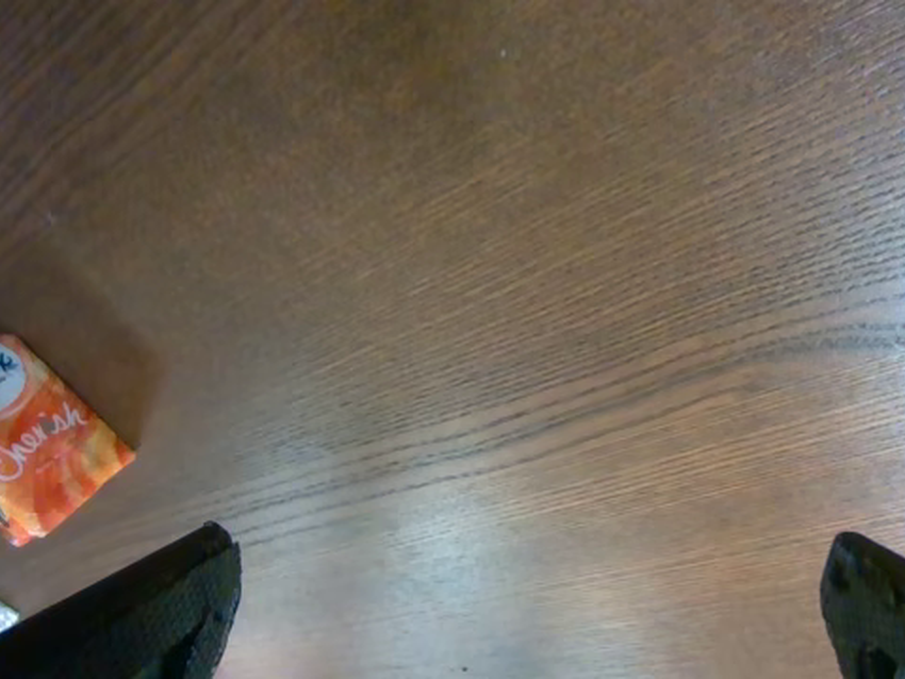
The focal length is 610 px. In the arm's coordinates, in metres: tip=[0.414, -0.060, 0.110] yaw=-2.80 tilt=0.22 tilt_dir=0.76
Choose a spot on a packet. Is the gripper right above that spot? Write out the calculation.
Packet: pixel (29, 453)
Going straight down, the gripper lands at: (603, 269)
Offset right in the image ≈ -0.232 m
Offset up in the image ≈ -0.091 m
Image right, in the arm's axes = (cos(yaw), sin(yaw)) = (cos(-2.80), sin(-2.80)) = (-0.942, -0.335)
Image up, in the arm's axes = (-sin(yaw), cos(yaw)) = (0.335, -0.942)
Move = offset right × image right + offset up × image up = -0.232 × (-0.942, -0.335) + (-0.091) × (0.335, -0.942) = (0.188, 0.163) m
Goal = tip + move = (0.414, -0.060) + (0.188, 0.163) = (0.602, 0.103) m
Distance to move = √(0.188² + 0.163²) = 0.249 m
Lined up (within 0.02 m)? 0.249 ≥ 0.02, so no
